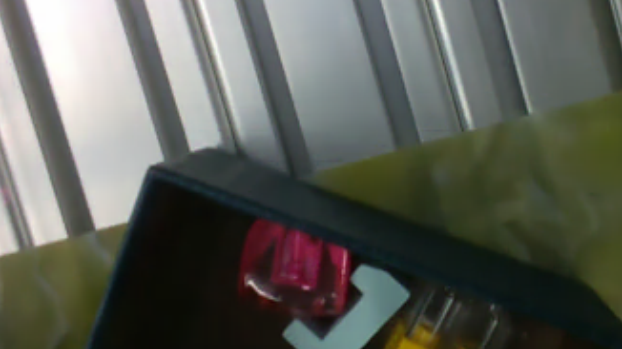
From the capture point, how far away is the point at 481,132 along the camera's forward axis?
0.298 m

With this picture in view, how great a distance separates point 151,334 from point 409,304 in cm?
8.6

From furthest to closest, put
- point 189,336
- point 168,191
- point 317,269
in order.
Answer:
point 189,336 → point 317,269 → point 168,191

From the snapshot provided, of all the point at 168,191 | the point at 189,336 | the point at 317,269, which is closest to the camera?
the point at 168,191

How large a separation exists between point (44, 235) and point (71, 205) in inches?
0.56

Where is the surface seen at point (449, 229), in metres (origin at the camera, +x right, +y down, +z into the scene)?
(0.049, 0.020, 0.303)

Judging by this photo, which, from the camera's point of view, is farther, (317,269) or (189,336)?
(189,336)

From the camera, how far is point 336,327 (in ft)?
0.955

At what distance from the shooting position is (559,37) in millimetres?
294

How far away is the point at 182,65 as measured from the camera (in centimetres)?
30.8

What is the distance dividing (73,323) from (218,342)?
5.2cm

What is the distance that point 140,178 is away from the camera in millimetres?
313

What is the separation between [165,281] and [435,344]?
3.56 inches

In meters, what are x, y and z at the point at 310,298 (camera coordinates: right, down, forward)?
(0.000, 0.041, 0.291)

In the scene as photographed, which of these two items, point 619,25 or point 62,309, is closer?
point 619,25

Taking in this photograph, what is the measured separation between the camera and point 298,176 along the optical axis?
0.308m

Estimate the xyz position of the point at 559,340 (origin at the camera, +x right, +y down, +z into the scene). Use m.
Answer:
(0.087, 0.058, 0.298)

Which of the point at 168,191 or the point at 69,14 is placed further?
the point at 69,14

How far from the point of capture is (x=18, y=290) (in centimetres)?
31.9

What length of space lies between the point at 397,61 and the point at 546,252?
0.086m

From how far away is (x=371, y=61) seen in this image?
301 mm

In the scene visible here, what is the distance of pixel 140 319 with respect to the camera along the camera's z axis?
275 mm

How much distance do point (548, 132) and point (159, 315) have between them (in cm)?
14.6
